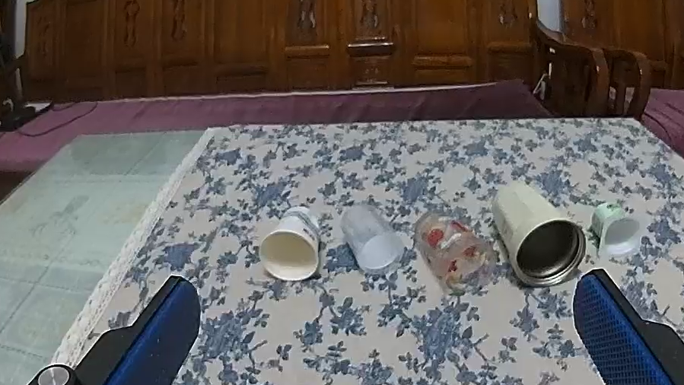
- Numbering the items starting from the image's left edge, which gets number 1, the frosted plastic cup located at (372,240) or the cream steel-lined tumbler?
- the frosted plastic cup
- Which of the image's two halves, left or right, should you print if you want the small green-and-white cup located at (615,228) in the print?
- right
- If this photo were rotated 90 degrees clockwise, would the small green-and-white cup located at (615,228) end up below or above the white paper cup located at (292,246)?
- below
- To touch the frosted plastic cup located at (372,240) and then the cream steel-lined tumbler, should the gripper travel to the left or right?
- right
